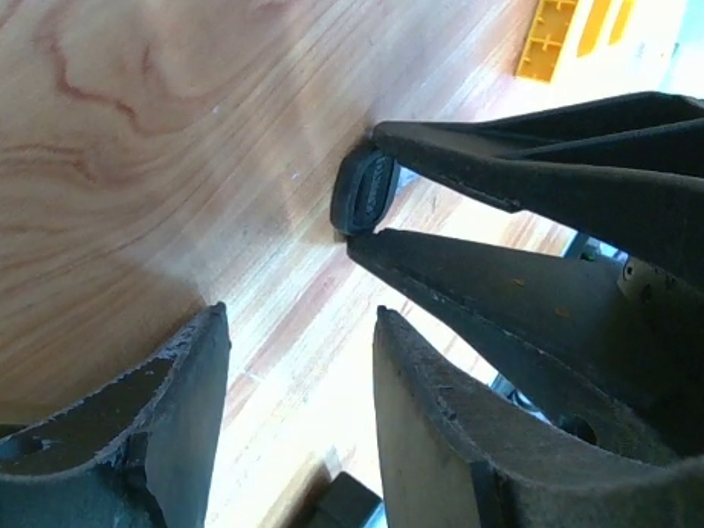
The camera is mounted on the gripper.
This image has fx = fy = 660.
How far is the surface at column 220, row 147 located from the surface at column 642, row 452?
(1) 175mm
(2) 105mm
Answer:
(2)
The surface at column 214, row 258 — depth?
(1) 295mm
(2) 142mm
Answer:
(2)
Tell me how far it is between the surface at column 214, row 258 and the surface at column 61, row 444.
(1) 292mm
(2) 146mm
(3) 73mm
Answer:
(3)
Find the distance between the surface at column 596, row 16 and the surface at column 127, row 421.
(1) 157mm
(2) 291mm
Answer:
(2)
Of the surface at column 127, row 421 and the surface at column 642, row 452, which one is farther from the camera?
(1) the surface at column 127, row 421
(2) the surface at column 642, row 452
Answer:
(2)
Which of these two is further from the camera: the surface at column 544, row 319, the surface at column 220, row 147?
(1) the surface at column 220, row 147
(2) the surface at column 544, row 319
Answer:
(2)
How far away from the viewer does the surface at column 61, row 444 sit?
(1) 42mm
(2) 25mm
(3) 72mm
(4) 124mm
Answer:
(3)
